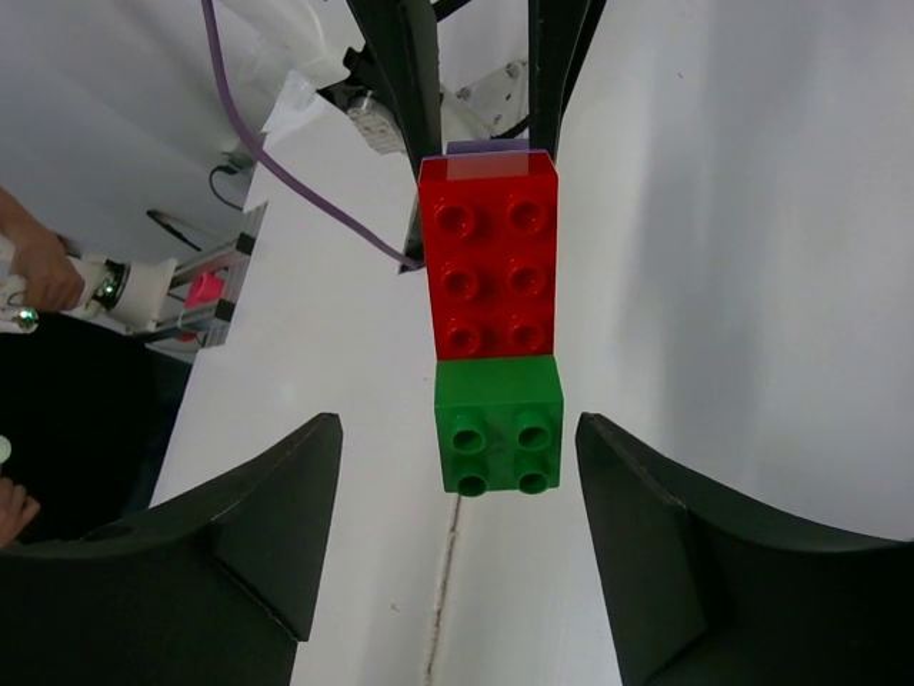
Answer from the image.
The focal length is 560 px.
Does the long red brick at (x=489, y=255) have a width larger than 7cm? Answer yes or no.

No.

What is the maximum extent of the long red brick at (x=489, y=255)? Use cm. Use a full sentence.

Based on the photo, the length of the long red brick at (x=489, y=255) is estimated at 5.1cm.

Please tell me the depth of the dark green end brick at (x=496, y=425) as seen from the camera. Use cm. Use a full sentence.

The dark green end brick at (x=496, y=425) lies at roughly 13.6cm from the camera.

